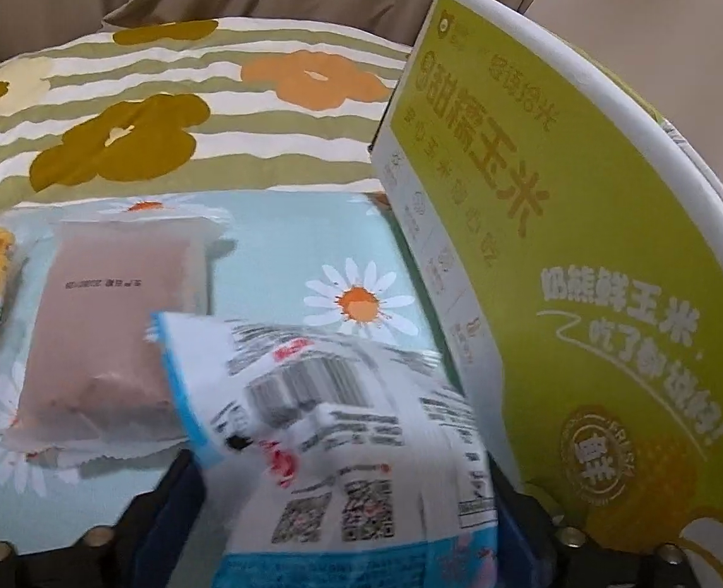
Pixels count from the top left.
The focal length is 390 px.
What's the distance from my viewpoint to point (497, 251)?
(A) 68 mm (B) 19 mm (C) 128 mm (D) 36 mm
C
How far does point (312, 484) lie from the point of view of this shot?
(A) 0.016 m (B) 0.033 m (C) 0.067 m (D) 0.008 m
C
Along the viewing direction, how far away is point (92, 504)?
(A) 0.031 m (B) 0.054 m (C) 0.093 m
C
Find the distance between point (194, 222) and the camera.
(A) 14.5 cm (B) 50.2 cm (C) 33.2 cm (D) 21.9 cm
A
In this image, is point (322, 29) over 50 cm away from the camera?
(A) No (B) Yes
B
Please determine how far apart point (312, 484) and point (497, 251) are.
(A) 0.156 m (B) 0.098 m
B
